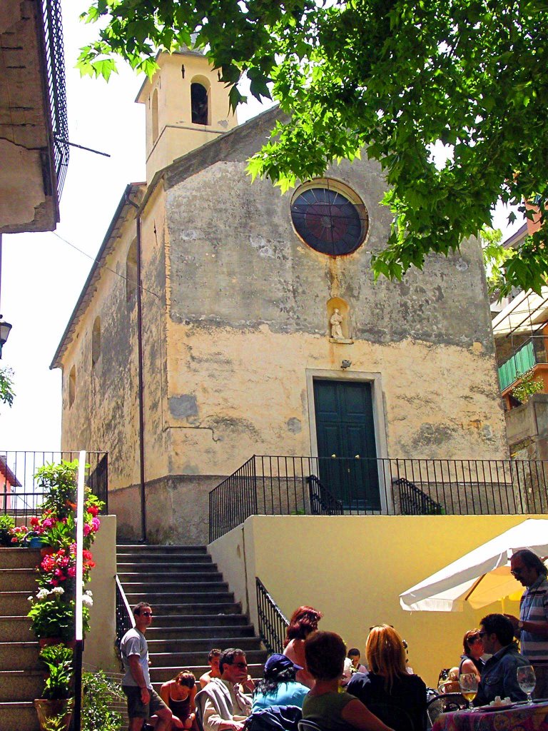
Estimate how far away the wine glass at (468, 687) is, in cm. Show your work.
Endpoints: (474, 673), (468, 703)
True span ≈ 21.5 cm
Apparent span = sqrt((474 - 468)^2 + (703 - 673)^2) = 31 px
Focal length ≈ 890 px
Distance from the camera = focal length * true span / apparent span = 890 * 21.5 / 31 = 617.3 cm
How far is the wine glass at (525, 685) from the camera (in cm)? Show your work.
Endpoints: (523, 665), (531, 700)
True span ≈ 21.0 cm
Apparent span = sqrt((531 - 523)^2 + (700 - 665)^2) = 36 px
Distance from the camera = focal length * true span / apparent span = 890 * 21.0 / 36 = 519.2 cm
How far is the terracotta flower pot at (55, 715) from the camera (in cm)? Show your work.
Endpoints: (36, 712), (72, 712)
True span ≈ 34.1 cm
Apparent span = 72 - 36 = 36 px
Distance from the camera = focal length * true span / apparent span = 890 * 34.1 / 36 = 843.0 cm
